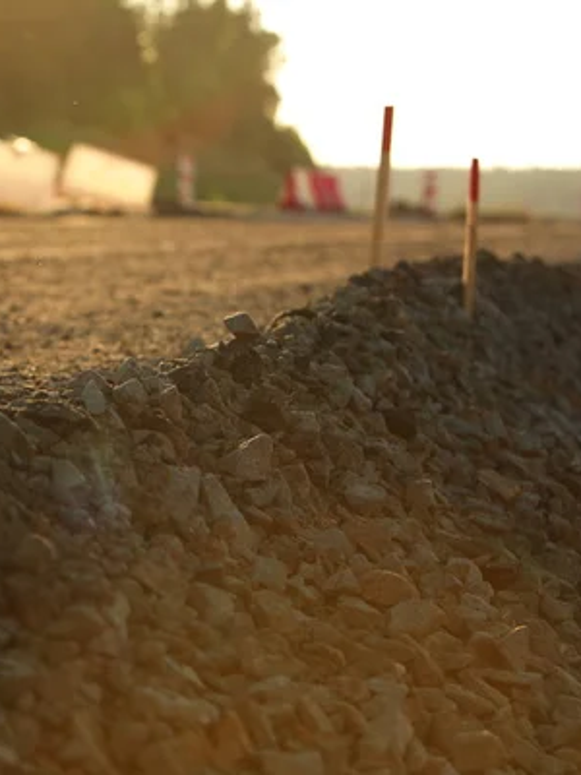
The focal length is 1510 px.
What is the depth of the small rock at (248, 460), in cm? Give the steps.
Endpoints: (222, 459), (273, 459)
Physical span ≈ 16.3 cm
Span in pixels = 273 − 222 = 51 px
Depth = focal length × physical span ÷ span in pixels = 1510 × 16.3 ÷ 51 = 482.6 cm
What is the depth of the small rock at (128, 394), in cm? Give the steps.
Endpoints: (112, 395), (147, 395)
Physical span ≈ 11.3 cm
Span in pixels = 147 − 112 = 35 px
Depth = focal length × physical span ÷ span in pixels = 1510 × 11.3 ÷ 35 = 487.5 cm
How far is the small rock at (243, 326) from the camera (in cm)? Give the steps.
Endpoints: (224, 325), (257, 325)
Physical span ≈ 13.3 cm
Span in pixels = 257 − 224 = 33 px
Depth = focal length × physical span ÷ span in pixels = 1510 × 13.3 ÷ 33 = 608.6 cm
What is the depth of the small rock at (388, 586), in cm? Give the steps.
Endpoints: (360, 591), (417, 591)
Physical span ≈ 17.7 cm
Span in pixels = 417 − 360 = 57 px
Depth = focal length × physical span ÷ span in pixels = 1510 × 17.7 ÷ 57 = 468.9 cm
